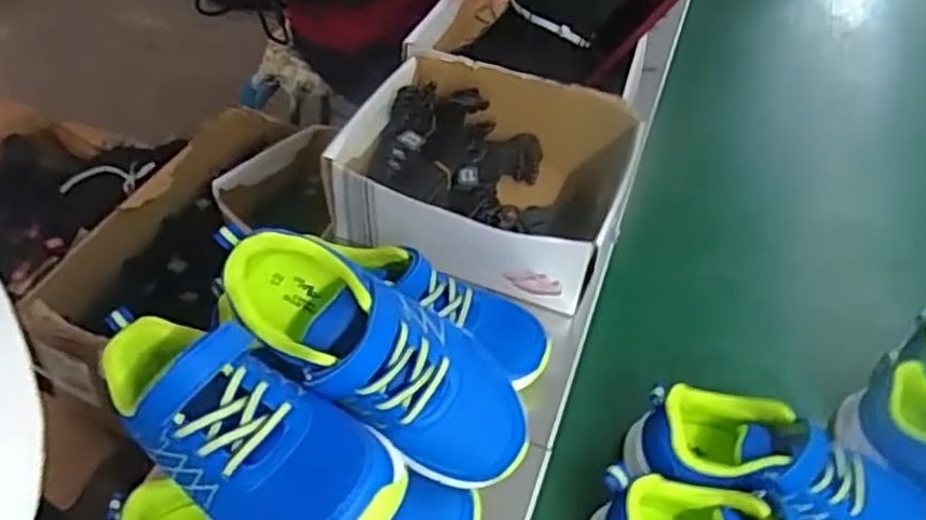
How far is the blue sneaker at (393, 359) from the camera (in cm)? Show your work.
Edges: (233, 243), (522, 460)
Physical span across the view ≈ 20.9 cm
Span in pixels = √((522 − 233)² + (460 − 243)²) = 361 px
Focal length ≈ 760 px
Depth = focal length × physical span / span in pixels = 760 × 20.9 / 361 = 44.0 cm
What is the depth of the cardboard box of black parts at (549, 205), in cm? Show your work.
Edges: (338, 131), (609, 224)
Physical span across the view ≈ 25.2 cm
Span in pixels = √((609 − 338)² + (224 − 131)²) = 287 px
Depth = focal length × physical span / span in pixels = 760 × 25.2 / 287 = 66.7 cm
